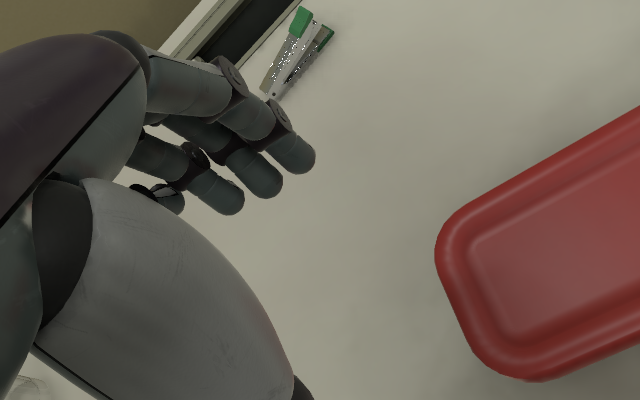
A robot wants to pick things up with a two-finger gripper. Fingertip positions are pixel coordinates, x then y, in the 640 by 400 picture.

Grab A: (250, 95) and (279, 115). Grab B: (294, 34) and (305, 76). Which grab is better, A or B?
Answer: B

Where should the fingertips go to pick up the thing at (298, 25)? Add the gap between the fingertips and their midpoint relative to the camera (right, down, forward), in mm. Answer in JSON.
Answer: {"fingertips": [[263, 98], [326, 23]], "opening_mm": 90, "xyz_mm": [-24, -130, 534]}

